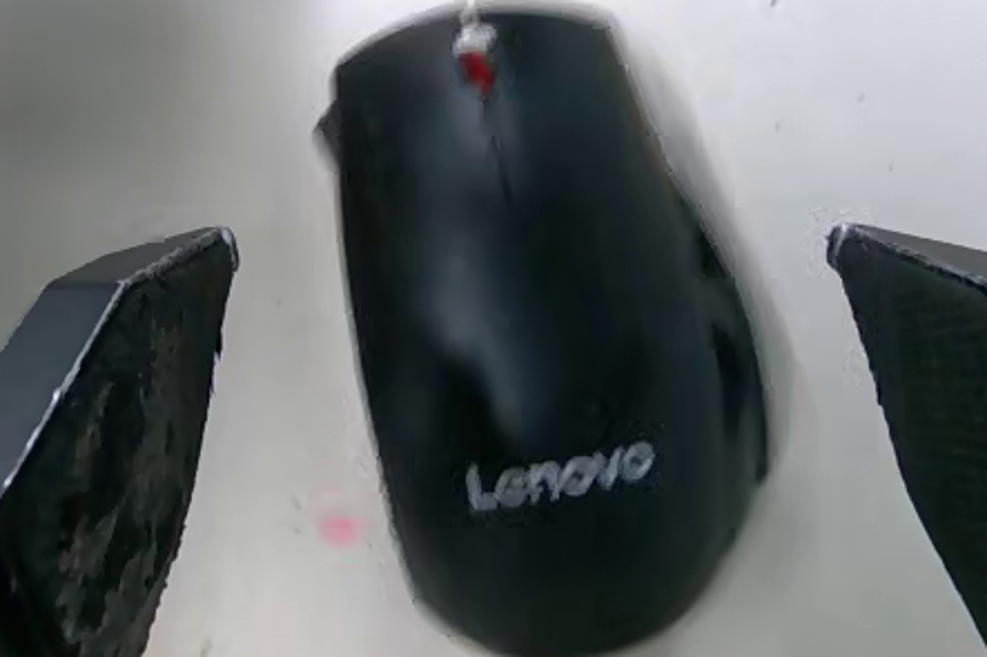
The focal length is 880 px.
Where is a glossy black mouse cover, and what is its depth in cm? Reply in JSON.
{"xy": [562, 379], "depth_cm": 13.0}
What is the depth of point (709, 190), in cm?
19.7
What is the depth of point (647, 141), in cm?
17.4
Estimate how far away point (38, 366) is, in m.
0.063
